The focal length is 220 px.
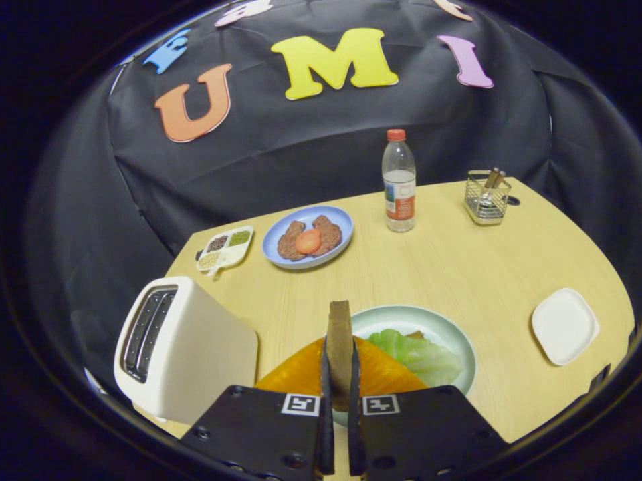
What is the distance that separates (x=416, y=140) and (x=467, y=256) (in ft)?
1.606

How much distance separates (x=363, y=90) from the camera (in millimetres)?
496

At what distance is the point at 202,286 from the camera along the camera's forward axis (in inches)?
17.62

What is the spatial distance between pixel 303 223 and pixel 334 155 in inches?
11.92

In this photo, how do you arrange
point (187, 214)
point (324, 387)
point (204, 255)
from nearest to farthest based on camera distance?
point (324, 387), point (204, 255), point (187, 214)

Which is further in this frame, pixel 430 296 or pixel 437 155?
pixel 437 155

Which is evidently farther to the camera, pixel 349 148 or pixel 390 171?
pixel 349 148

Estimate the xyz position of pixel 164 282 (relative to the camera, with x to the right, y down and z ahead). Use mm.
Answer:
(-208, 60, 221)

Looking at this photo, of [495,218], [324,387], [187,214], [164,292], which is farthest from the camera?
[187,214]

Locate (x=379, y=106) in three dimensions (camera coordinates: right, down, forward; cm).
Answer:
(16.6, -48.3, 52.6)

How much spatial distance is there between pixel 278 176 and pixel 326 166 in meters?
0.164

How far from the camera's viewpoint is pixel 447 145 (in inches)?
22.85

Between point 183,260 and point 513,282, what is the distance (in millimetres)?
825

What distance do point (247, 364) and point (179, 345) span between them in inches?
4.81

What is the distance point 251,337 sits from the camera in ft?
0.898

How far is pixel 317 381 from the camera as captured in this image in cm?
8.1

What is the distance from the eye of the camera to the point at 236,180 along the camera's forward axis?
0.693 metres

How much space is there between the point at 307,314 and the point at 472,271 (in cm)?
29.0

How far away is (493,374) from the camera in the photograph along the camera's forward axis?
0.146 meters

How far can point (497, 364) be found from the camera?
155 mm

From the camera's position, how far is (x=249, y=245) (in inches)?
21.20

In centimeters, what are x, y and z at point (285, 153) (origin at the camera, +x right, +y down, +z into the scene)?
(-12.3, -32.2, 64.4)

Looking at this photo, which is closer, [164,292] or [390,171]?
[164,292]
